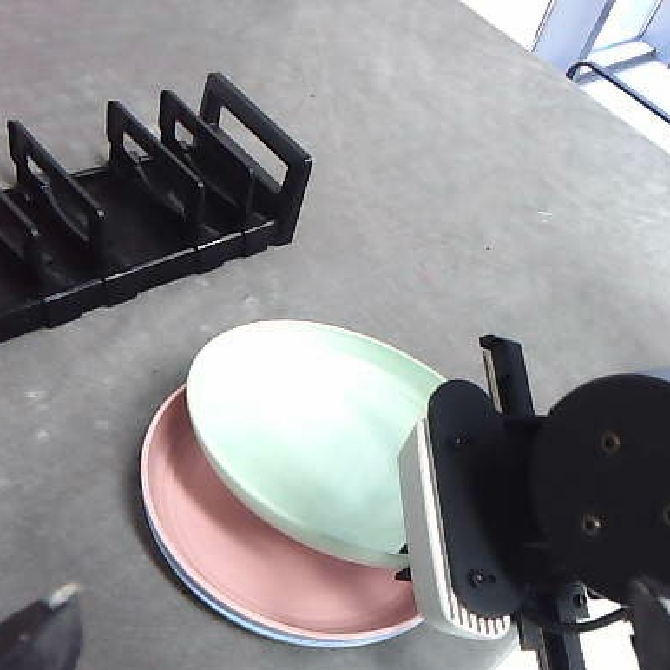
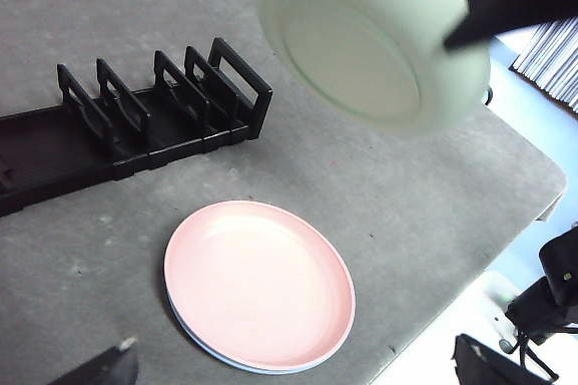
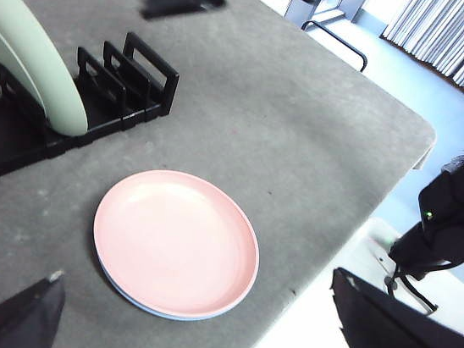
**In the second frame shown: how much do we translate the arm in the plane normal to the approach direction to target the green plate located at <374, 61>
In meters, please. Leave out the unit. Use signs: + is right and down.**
+0.056, -0.077

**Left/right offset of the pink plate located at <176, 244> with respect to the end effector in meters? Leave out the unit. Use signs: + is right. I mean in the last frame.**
-0.030

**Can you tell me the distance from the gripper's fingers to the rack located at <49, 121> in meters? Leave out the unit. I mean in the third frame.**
0.407

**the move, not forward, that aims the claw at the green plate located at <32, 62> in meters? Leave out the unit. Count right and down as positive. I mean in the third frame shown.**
-0.165, -0.055

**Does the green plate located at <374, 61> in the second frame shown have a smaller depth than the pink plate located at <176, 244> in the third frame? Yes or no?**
yes

